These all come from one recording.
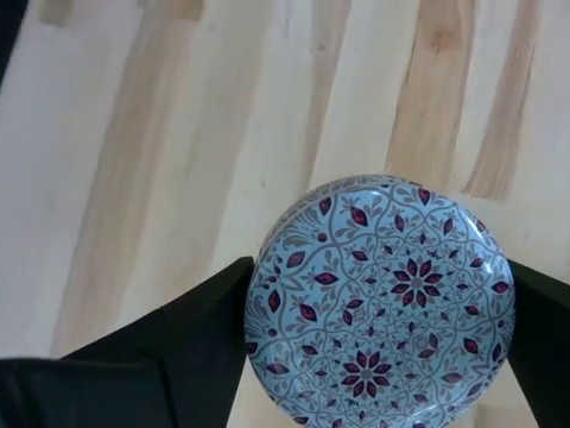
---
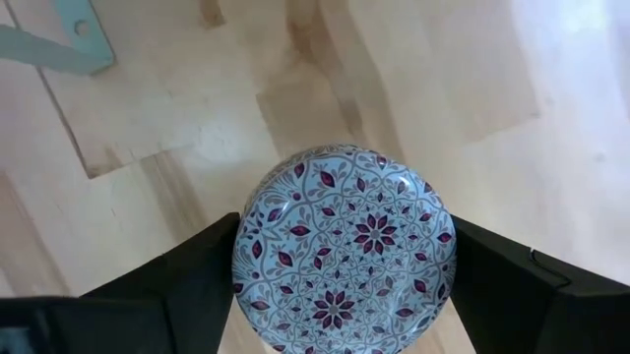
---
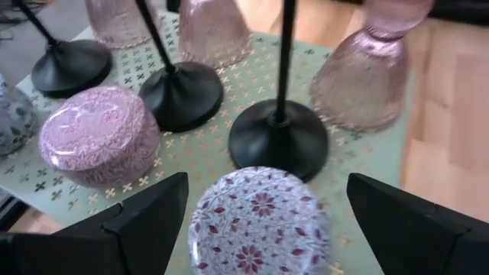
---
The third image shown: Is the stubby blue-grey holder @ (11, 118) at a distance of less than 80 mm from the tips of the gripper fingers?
No
